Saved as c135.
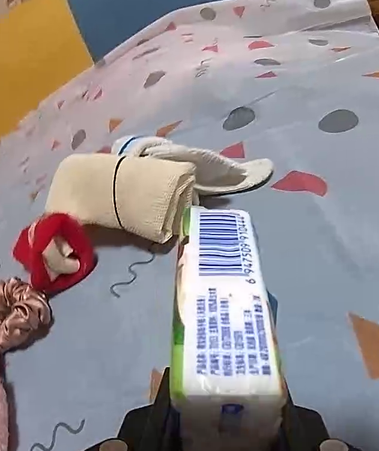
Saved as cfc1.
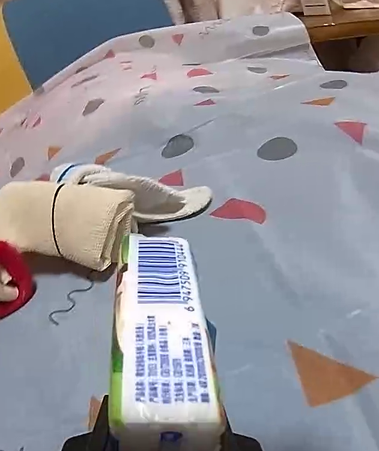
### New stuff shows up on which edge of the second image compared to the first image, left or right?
Right.

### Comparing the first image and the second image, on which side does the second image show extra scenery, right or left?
Right.

